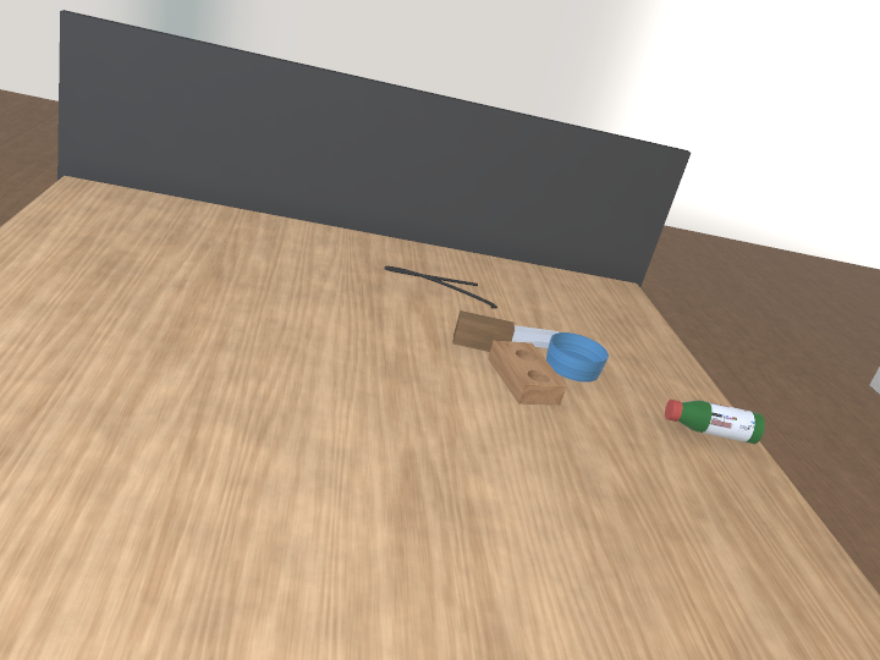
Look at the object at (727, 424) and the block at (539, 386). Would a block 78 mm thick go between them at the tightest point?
Yep.
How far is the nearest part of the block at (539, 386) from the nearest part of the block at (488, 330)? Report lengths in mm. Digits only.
12
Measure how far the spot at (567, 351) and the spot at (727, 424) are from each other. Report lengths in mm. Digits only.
270
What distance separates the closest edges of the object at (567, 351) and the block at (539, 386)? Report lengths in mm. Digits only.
29
